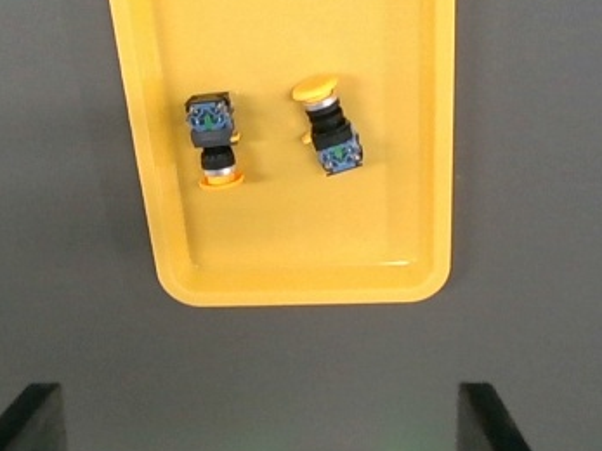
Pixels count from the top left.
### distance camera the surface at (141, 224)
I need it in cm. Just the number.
63

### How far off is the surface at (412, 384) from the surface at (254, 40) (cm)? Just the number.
38

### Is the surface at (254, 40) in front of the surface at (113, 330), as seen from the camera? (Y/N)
Y

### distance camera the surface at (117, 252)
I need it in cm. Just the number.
65

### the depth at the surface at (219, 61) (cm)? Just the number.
55

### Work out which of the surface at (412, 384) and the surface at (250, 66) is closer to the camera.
surface at (250, 66)

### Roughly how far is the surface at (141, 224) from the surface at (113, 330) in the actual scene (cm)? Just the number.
13

